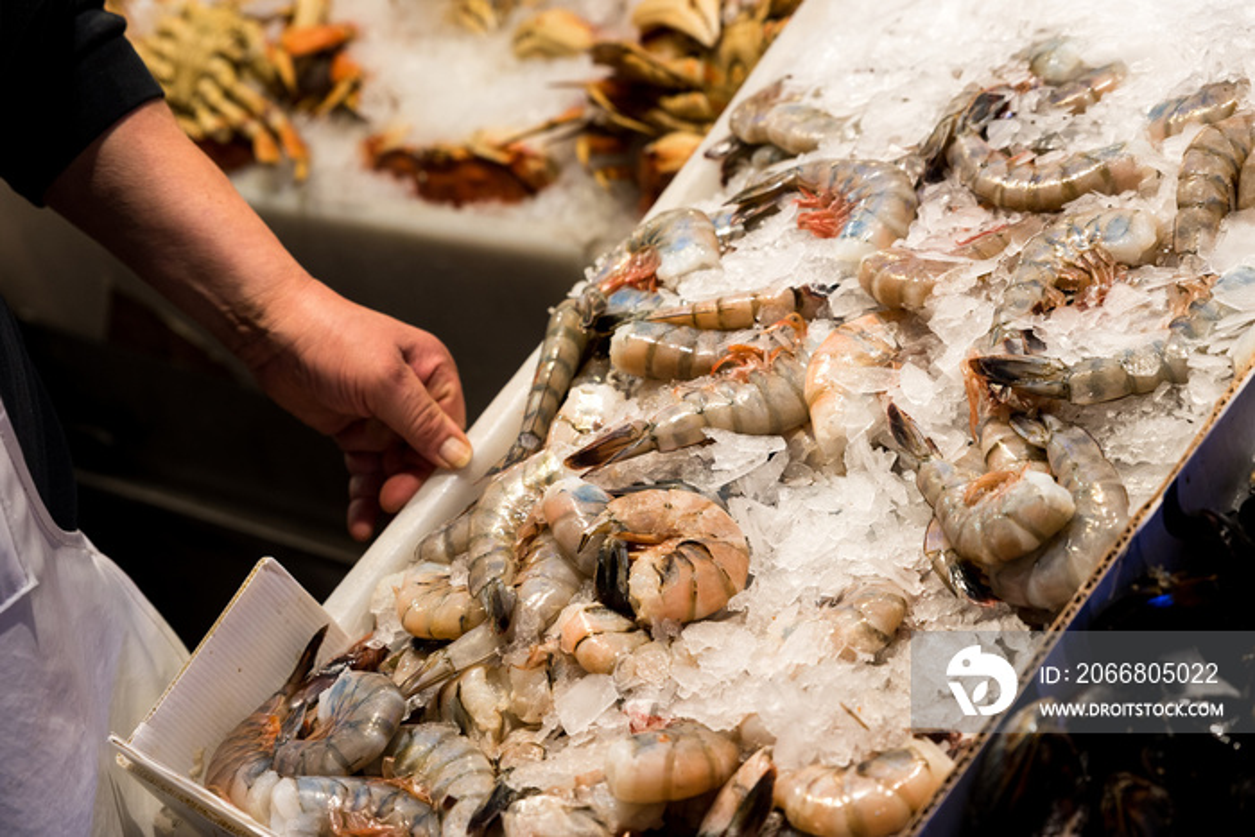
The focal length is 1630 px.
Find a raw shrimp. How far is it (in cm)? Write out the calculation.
Pixel: (710, 409)
Opposite edges: (567, 461), (804, 380)
Size in pixels = √((804 − 567)² + (461 − 380)²) = 250 px
Real size ≈ 13.0 cm
Depth = focal length × real size ÷ size in pixels = 1630 × 13.0 ÷ 250 = 84.8 cm
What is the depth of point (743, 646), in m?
0.748
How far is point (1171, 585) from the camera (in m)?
0.680
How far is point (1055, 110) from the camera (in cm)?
94.6
